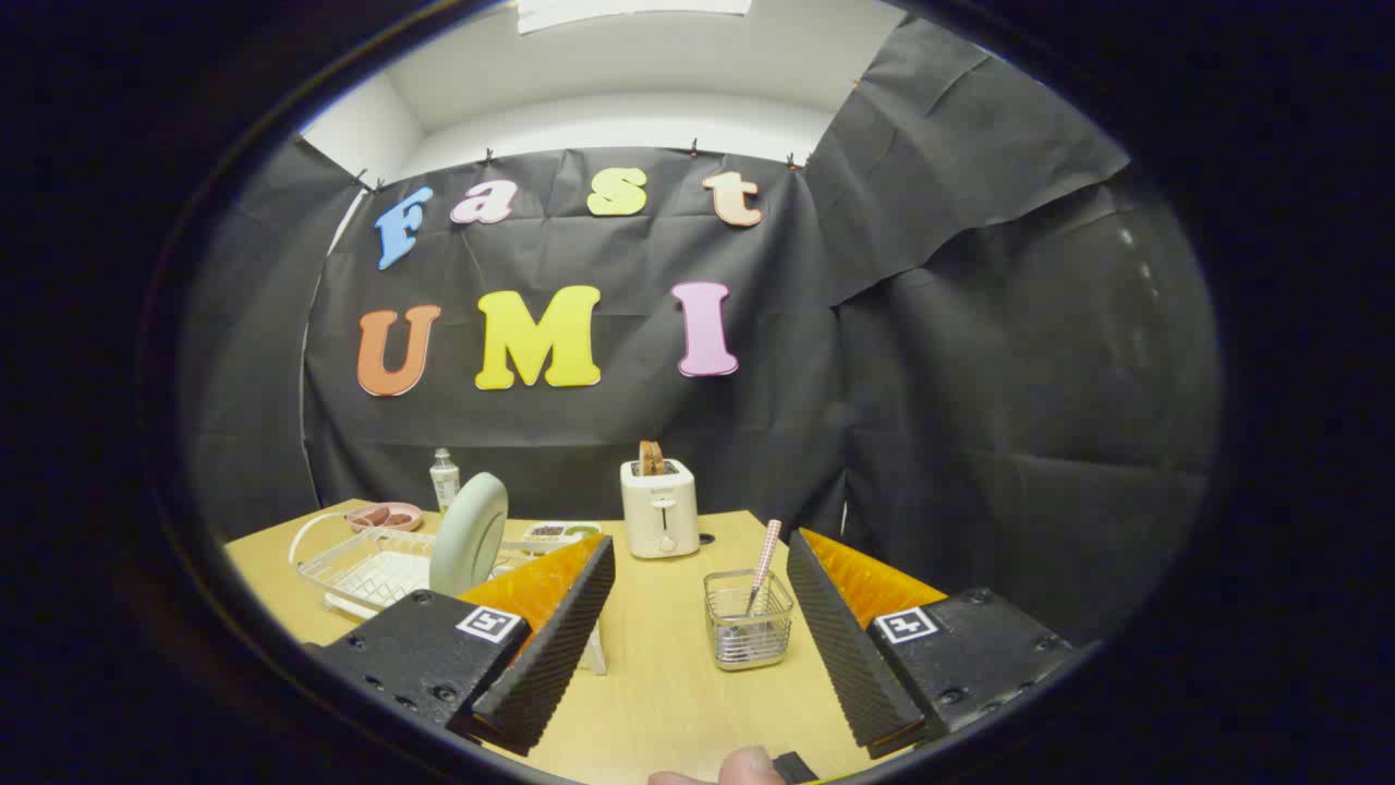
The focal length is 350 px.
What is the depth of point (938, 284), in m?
0.598
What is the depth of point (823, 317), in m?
1.059
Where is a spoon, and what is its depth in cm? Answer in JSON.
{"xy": [763, 567], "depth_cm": 32.0}
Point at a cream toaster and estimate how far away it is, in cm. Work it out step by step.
Location: (659, 507)
Endpoints: (623, 511), (694, 505)
Apparent size = √((694 − 623)² + (511 − 505)²) = 71 px
True size ≈ 11.8 cm
Distance = focal length × true size ÷ apparent size = 350 × 11.8 ÷ 71 = 58.2 cm
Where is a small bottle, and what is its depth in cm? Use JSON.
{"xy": [445, 478], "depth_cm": 52.9}
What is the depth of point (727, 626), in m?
0.253
